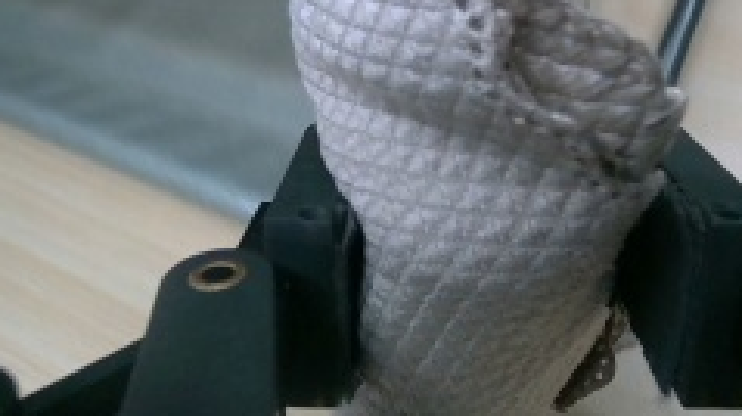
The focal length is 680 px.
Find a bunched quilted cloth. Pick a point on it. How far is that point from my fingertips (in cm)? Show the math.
Where the fingertips would meet: at (480, 156), depth ≈ 11.2 cm
Bunched quilted cloth: at (470, 166), depth ≈ 7.0 cm
Forward = object depth - fingertip depth = 7.0 - 11.2 = -4.2 cm
Right of the fingertips ≈ -0.4 cm
Down from the fingertips ≈ -0.1 cm
Total distance = sqrt(forward^2 + right^2 + down^2) = sqrt((-4.2)^2 + (-0.4)^2 + (-0.1)^2) = 4.2 cm
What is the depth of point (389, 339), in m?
0.077
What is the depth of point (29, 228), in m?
0.193
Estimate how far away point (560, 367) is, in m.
0.090
